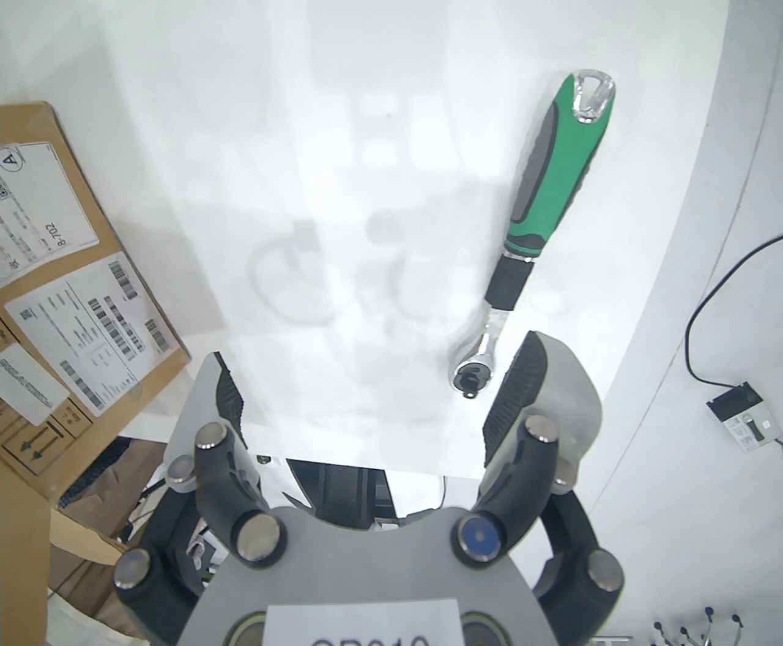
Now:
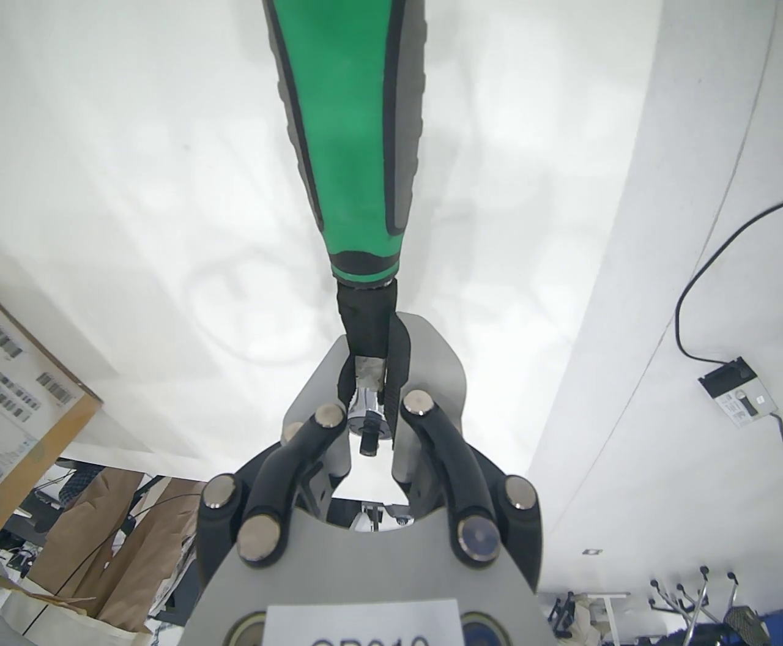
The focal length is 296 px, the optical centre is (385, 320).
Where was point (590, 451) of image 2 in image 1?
[600, 476]
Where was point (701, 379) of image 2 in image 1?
[709, 403]
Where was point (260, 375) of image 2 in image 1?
[369, 324]
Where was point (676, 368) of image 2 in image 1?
[686, 390]
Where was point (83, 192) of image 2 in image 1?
[279, 145]
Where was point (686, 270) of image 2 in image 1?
[695, 294]
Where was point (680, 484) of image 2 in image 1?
[688, 515]
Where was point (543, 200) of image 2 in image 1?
[640, 174]
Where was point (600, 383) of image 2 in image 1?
[612, 404]
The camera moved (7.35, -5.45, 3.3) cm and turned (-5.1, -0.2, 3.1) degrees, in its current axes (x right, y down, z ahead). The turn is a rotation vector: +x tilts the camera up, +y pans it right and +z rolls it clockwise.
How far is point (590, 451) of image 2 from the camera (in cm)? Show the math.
In image 1: (600, 476)
Lens distortion: too large to triangulate
Depth: about 116.4 cm
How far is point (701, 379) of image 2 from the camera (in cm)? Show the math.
In image 1: (709, 403)
Lens distortion: too large to triangulate
Depth: about 86.3 cm
